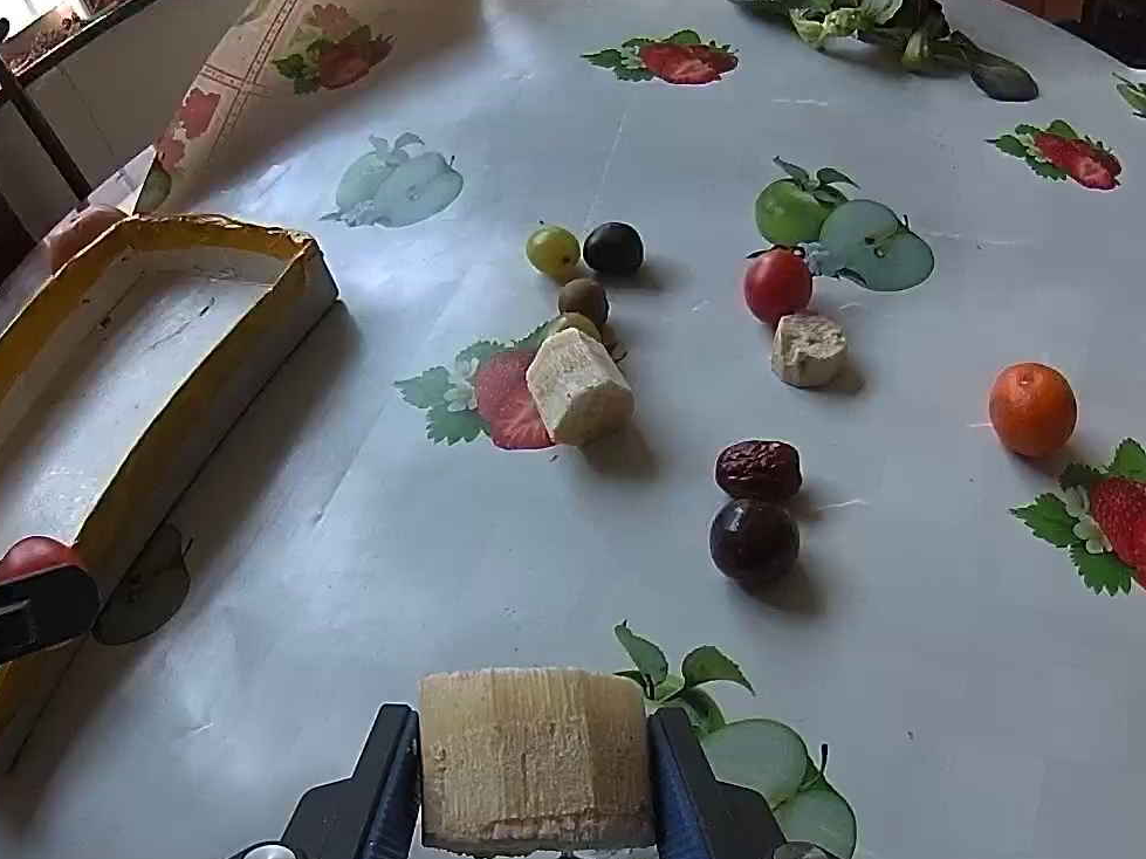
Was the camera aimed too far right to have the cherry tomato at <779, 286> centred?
no
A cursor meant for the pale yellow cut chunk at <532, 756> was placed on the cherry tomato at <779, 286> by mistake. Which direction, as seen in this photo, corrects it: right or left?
left
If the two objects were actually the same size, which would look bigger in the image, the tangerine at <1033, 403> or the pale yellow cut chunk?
the pale yellow cut chunk
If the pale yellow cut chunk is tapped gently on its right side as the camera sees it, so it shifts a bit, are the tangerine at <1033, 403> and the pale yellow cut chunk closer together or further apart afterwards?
further apart
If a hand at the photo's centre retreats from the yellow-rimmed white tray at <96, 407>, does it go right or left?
right
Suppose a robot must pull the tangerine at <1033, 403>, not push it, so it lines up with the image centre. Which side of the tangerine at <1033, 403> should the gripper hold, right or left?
left
